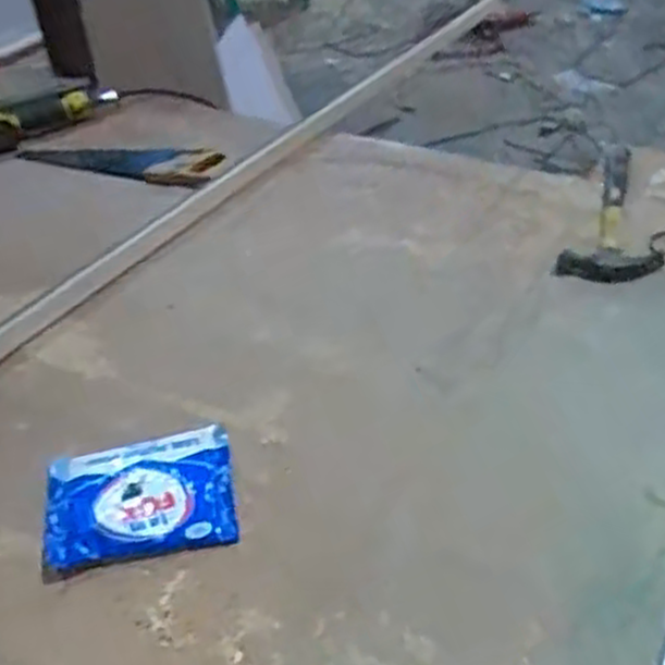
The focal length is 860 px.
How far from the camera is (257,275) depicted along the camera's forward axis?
1.214 m

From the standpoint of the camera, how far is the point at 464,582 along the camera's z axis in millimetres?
771

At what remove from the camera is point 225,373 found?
1010 millimetres

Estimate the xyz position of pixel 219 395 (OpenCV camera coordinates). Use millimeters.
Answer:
(-130, 72, 999)

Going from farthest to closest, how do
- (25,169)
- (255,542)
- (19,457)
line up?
(25,169) → (19,457) → (255,542)

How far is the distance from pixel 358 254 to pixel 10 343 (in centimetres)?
47.7

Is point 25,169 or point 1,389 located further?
point 25,169

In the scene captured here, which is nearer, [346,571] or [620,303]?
[346,571]

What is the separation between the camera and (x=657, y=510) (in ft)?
2.593

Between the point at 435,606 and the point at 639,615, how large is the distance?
0.170 m

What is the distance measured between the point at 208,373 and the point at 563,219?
0.564 meters

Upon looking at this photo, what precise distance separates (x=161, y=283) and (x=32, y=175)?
0.520 meters

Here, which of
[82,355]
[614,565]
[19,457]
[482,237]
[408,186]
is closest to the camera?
[614,565]

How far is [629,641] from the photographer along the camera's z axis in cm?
70.4

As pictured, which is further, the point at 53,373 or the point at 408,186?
the point at 408,186

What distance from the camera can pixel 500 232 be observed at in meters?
1.203

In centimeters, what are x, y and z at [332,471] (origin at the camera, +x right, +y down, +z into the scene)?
(0.0, 14.1, 87.8)

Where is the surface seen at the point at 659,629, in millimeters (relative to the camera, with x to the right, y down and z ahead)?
(269, 244, 708)

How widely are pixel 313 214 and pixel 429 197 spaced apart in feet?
0.638

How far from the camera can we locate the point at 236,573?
2.660ft

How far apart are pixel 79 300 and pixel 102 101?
59.2 centimetres

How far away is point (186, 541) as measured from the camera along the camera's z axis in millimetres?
835

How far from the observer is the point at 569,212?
4.019 ft
